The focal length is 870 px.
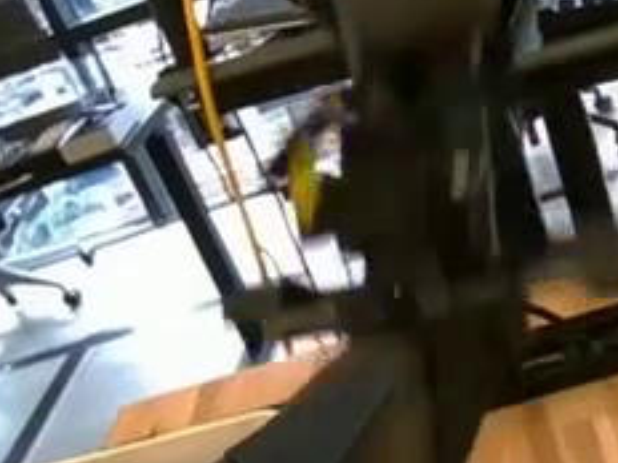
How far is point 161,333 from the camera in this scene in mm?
2992

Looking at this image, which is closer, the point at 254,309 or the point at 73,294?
the point at 254,309

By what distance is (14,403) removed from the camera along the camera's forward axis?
115.89 inches

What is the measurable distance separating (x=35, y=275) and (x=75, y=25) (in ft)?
3.353

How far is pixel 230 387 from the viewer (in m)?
0.953

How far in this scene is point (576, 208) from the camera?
160.2cm

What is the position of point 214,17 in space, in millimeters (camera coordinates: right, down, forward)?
(-123, -290, 1211)

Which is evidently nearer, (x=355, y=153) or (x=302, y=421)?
(x=302, y=421)

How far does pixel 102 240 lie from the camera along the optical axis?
375.9 cm

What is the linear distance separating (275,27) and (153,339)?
1979 mm

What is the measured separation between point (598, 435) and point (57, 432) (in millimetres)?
2268

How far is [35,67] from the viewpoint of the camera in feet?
12.182

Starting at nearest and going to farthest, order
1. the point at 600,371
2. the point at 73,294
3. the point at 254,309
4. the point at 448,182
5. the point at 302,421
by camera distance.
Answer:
1. the point at 302,421
2. the point at 448,182
3. the point at 254,309
4. the point at 600,371
5. the point at 73,294

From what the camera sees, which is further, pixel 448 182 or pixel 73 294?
pixel 73 294

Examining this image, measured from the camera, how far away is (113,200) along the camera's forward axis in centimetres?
370.5

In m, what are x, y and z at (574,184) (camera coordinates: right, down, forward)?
(0.499, -0.088, 1.573)

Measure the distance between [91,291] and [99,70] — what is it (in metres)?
0.911

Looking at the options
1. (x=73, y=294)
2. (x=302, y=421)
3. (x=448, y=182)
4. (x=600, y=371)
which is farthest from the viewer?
(x=73, y=294)

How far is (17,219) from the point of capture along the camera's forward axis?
11.700 feet

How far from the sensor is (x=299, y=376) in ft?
2.976

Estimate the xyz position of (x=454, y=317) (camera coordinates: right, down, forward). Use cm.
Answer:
(5.7, 3.4, 33.0)

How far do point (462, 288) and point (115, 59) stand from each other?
3562 mm

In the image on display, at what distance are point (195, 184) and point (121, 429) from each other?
5.078 ft
